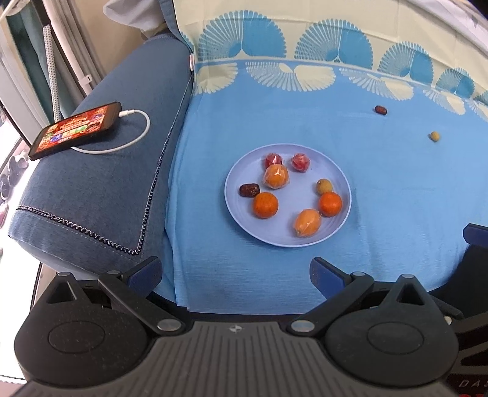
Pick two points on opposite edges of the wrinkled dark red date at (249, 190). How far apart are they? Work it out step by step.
True size ≈ 3.3 cm
Edges: (239, 190), (260, 190)
Apparent size = 260 − 239 = 21 px
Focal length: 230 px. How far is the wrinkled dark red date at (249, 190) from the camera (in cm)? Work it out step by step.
Distance from the camera = focal length × true size ÷ apparent size = 230 × 3.3 ÷ 21 = 36.1 cm
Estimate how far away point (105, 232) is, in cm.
23.1
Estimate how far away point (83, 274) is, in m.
0.215
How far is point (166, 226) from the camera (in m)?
0.334
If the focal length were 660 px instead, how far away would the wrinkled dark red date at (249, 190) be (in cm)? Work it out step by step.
Distance from the camera = focal length × true size ÷ apparent size = 660 × 3.3 ÷ 21 = 103.7 cm
